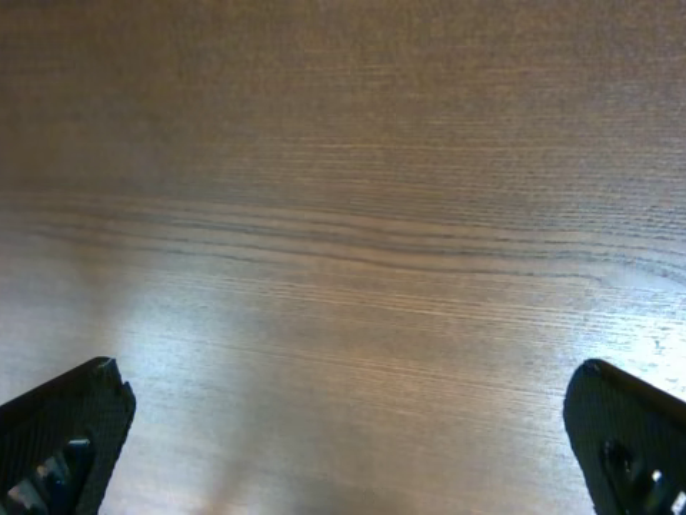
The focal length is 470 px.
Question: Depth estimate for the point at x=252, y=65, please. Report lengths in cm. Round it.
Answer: 25 centimeters.

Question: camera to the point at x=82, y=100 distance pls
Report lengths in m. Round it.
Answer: 0.29 meters.

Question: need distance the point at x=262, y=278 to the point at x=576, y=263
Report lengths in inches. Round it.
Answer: 7 inches.

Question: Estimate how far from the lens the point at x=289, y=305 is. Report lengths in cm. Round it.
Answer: 30 centimeters.

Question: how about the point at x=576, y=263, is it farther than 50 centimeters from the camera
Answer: Nope.

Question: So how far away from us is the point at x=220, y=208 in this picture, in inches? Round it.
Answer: 11 inches.

